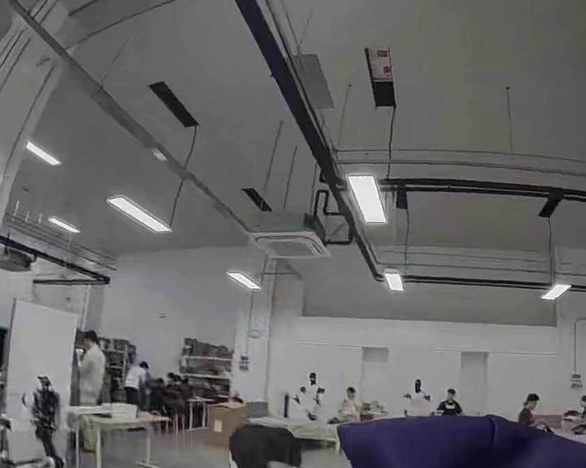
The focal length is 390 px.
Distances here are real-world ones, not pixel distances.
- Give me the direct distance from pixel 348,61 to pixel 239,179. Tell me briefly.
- The distance from pixel 348,61 to pixel 239,179 is 396 centimeters.
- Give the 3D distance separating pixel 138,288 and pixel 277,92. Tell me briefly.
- From pixel 138,288 to pixel 277,92 it is 783 centimeters.
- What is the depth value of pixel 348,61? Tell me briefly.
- The z-distance from the camera to pixel 348,61 is 505 centimeters.
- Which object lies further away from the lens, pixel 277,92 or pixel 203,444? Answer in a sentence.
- Of pixel 277,92 and pixel 203,444, the more distant from the viewpoint is pixel 203,444.
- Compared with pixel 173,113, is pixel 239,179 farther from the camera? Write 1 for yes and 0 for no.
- 1
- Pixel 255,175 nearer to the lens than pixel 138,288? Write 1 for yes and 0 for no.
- 1
